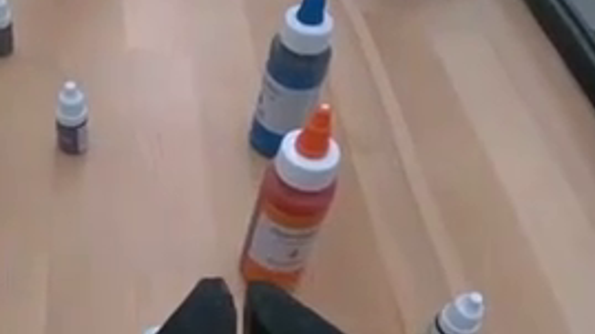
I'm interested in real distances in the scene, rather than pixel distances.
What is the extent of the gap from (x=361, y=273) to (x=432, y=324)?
49 millimetres

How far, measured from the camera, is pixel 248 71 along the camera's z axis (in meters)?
0.52

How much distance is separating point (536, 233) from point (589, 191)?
2.34 inches

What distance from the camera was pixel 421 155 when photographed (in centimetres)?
49.1

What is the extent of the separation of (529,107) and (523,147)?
0.04 m

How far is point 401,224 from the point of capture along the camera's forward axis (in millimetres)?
445

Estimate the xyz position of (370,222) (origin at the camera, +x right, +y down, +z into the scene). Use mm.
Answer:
(41, 33, 441)

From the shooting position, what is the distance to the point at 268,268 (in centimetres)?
37.4

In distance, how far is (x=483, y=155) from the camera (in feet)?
1.65

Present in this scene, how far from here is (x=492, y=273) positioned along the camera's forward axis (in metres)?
0.43

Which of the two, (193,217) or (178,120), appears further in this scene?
(178,120)

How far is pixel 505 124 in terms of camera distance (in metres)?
0.53

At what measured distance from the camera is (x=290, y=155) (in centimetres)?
33.2

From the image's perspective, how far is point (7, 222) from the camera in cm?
38.2

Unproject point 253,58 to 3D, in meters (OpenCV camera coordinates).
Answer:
(-0.034, -0.078, 0.528)

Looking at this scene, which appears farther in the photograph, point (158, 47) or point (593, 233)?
point (158, 47)

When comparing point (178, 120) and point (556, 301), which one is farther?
point (178, 120)

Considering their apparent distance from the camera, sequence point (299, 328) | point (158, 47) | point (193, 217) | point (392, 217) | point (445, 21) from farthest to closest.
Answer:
point (445, 21) → point (158, 47) → point (392, 217) → point (193, 217) → point (299, 328)

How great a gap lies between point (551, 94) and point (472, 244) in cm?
17.4

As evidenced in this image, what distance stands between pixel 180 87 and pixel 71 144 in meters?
0.10

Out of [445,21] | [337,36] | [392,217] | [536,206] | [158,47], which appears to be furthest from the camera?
[445,21]

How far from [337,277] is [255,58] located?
19.2 cm

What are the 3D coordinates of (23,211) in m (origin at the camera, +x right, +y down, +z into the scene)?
(-0.156, 0.025, 0.390)
